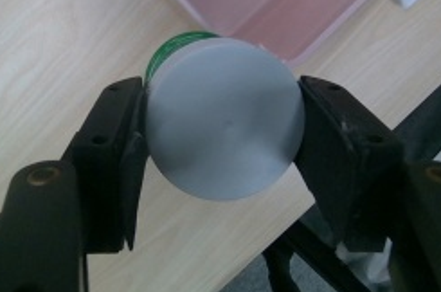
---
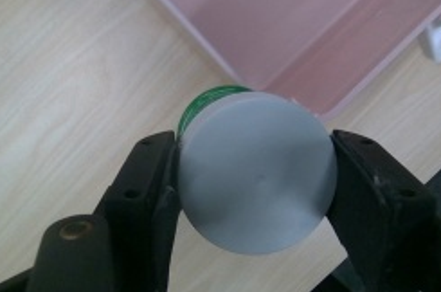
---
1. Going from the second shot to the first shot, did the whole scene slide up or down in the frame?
up
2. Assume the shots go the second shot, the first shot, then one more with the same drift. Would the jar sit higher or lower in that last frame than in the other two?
higher
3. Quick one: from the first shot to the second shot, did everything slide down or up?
down
